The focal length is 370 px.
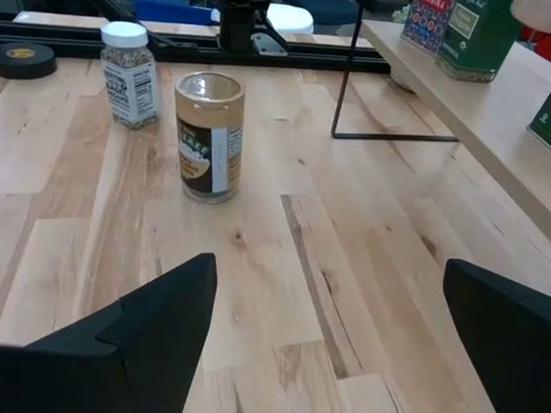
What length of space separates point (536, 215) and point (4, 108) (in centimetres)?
54.6

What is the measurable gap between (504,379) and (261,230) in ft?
0.938

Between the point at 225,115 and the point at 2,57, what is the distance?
39.3 centimetres

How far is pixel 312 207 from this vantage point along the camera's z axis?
39.0cm

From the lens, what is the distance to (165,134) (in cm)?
45.5

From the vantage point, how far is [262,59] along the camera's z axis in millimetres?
632

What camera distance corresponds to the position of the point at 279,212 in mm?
377

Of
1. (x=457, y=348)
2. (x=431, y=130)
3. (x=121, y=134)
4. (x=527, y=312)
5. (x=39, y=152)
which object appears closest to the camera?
(x=527, y=312)

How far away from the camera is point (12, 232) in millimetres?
323

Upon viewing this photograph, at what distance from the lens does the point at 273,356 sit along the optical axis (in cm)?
26.6

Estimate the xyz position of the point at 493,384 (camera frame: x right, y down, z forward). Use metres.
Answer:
(0.050, 0.041, 0.082)

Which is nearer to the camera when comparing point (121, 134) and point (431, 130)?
point (121, 134)

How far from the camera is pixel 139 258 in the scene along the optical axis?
316 millimetres

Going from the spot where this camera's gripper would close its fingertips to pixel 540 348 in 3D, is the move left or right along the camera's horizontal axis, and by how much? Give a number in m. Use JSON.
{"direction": "right", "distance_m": 0.034}

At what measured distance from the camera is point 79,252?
315 mm

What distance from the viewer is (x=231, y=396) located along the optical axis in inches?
9.56

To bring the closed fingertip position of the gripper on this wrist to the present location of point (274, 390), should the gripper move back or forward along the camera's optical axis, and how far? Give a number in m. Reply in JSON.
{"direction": "forward", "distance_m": 0.140}

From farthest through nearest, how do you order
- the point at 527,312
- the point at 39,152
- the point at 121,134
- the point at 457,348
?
the point at 121,134 → the point at 39,152 → the point at 457,348 → the point at 527,312

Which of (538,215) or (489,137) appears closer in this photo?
(538,215)

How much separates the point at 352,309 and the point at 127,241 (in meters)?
0.200

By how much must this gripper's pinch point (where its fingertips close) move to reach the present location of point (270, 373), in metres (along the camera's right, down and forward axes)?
(-0.020, 0.096, 0.148)

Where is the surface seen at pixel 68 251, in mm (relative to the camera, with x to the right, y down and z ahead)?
(-170, 37, 315)

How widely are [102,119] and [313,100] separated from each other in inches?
11.60

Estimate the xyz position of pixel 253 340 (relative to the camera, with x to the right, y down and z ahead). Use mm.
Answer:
(-16, 98, 273)

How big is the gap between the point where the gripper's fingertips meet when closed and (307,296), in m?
0.206

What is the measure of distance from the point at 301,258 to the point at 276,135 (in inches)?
7.97

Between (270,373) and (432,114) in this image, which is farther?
(432,114)
